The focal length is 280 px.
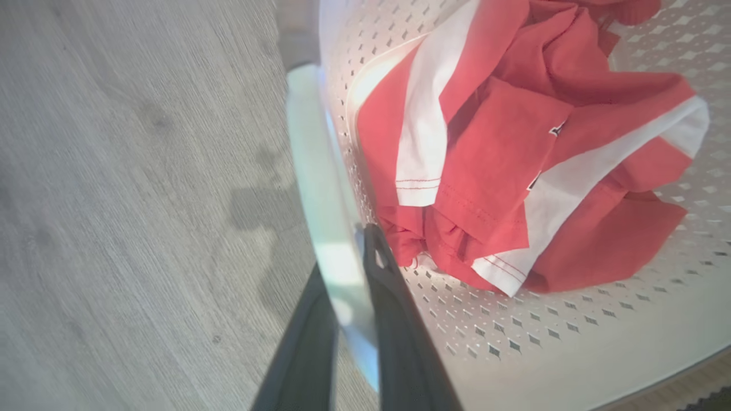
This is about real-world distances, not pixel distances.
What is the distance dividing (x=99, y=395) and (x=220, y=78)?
407mm

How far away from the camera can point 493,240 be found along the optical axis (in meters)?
0.182

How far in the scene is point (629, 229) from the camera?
0.596ft

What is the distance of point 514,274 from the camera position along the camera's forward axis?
191 mm

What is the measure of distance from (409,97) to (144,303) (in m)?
0.361

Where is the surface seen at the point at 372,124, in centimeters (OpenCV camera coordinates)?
(0.4, -4.7, 18.1)

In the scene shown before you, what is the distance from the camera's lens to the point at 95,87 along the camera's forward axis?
282 mm

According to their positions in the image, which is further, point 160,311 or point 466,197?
point 160,311

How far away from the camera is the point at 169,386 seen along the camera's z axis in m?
0.322

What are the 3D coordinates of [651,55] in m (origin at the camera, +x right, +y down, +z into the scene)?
(0.201, -0.100, 0.185)

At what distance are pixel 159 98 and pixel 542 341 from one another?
0.394 meters

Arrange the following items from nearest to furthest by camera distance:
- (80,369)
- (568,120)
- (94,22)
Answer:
(568,120) < (94,22) < (80,369)

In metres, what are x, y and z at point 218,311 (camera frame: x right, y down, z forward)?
(-0.167, 0.131, 0.315)

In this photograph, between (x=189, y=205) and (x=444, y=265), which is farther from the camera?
(x=189, y=205)

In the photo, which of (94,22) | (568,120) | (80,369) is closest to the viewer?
(568,120)

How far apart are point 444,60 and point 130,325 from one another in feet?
1.371

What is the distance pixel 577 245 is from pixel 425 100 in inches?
5.65

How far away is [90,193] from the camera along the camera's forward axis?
0.293 metres

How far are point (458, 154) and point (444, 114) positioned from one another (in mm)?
27

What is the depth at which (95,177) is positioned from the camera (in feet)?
0.957

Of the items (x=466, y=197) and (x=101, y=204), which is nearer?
(x=466, y=197)

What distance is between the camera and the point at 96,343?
31.1cm

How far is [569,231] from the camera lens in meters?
0.186
